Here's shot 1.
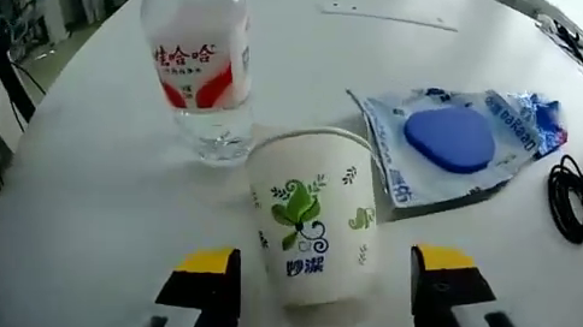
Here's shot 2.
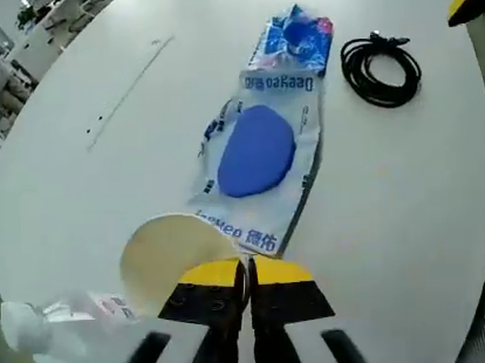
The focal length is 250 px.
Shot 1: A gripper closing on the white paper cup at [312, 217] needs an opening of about 2.3 inches.
